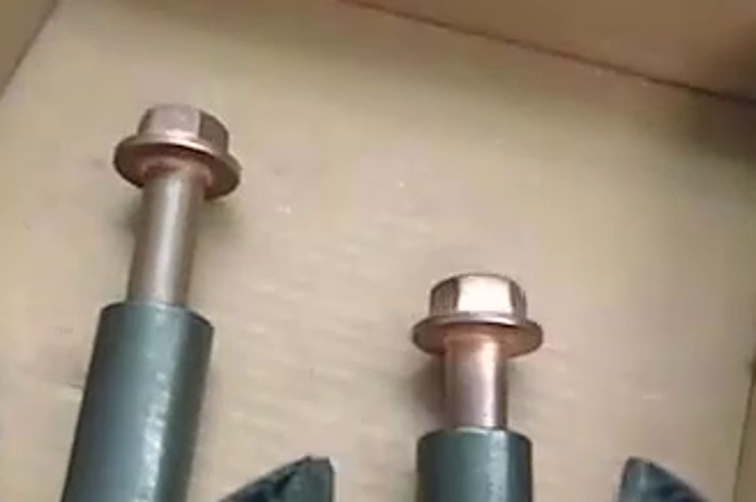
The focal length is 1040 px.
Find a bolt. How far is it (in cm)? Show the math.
Position in the image: (176, 157)
Endpoints: (170, 104), (188, 285)
Apparent size = √((188 − 170)² + (285 − 104)²) = 182 px
Real size ≈ 3.0 cm
Depth = focal length × real size / apparent size = 1040 × 3.0 / 182 = 17.1 cm
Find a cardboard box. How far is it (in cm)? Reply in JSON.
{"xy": [621, 81], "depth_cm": 19.6}
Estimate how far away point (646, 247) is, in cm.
18.5
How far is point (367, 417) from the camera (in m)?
0.170
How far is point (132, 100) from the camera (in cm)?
18.8
